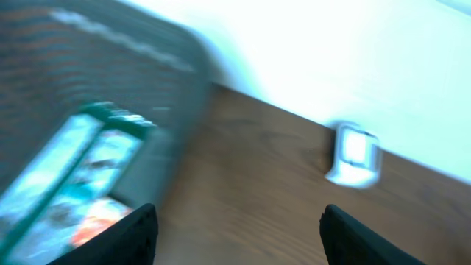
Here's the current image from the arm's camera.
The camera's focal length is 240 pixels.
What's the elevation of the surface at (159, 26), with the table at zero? It's 0.275 metres up.
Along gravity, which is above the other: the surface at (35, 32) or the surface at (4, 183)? It's the surface at (35, 32).
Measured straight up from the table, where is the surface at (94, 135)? It's 0.046 metres up.
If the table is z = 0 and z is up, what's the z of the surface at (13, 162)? It's 0.060 metres up.
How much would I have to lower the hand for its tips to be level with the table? The drop is 0.405 metres.
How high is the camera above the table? The camera is at 0.504 metres.
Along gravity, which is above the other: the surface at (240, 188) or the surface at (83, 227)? It's the surface at (83, 227).
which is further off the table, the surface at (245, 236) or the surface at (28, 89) It's the surface at (28, 89).
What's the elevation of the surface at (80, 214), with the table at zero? It's 0.046 metres up.
